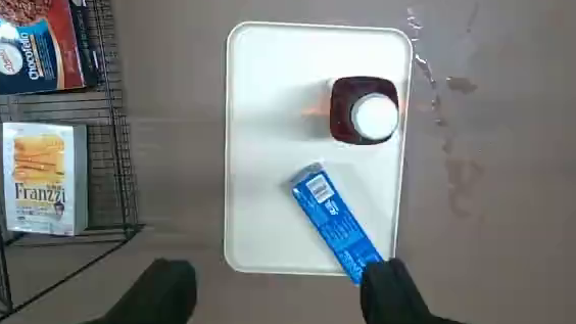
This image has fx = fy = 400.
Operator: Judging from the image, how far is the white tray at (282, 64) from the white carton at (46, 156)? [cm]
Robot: I'd say 35.0cm.
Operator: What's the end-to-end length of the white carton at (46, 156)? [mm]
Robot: 155mm or so.
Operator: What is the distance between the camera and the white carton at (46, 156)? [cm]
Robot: Maybe 53.7cm.
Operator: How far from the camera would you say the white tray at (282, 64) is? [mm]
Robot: About 572mm from the camera.
